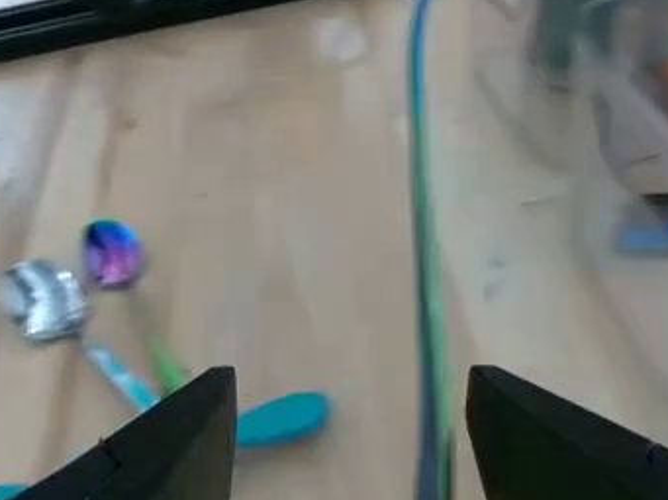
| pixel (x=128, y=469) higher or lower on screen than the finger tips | Lower |
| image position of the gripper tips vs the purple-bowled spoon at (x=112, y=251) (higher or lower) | Lower |
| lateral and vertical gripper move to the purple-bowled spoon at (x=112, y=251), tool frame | Left by 106 millimetres and down by 48 millimetres |
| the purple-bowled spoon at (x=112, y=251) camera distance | 340 millimetres |
